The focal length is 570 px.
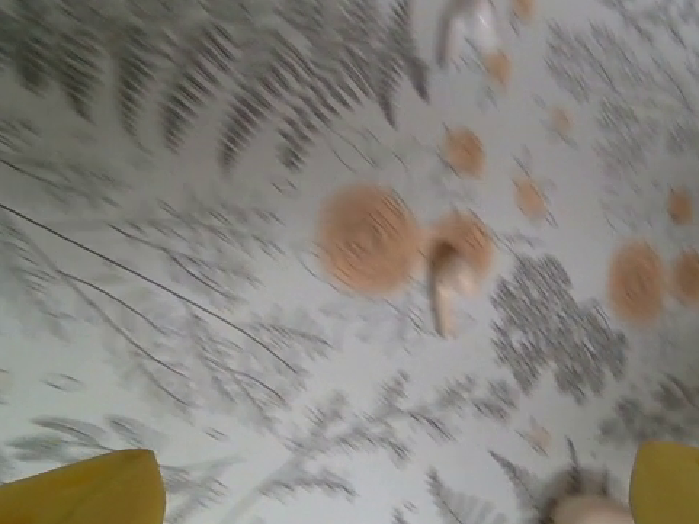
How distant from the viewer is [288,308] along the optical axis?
7.69 inches

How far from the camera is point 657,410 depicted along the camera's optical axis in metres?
0.27

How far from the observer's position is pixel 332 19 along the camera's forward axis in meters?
0.21

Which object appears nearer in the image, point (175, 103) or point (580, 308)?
point (175, 103)

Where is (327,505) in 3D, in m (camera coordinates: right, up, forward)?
(-0.008, -0.085, 0.198)

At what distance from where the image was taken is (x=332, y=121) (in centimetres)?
20.6

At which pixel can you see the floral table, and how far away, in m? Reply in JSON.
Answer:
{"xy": [134, 208], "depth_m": 0.177}

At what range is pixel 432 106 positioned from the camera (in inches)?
8.81

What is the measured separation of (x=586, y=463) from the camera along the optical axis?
24.9 centimetres

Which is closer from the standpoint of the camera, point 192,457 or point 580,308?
point 192,457

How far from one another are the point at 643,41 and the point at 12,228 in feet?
0.95

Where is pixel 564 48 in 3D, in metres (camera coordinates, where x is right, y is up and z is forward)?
(0.100, 0.099, 0.256)

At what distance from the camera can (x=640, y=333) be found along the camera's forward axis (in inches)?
10.53

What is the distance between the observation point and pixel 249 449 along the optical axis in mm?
188

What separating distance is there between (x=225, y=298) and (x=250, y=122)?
0.06m

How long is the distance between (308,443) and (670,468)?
0.14 metres

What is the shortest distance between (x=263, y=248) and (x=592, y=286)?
0.510 ft

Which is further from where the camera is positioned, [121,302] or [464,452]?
[464,452]
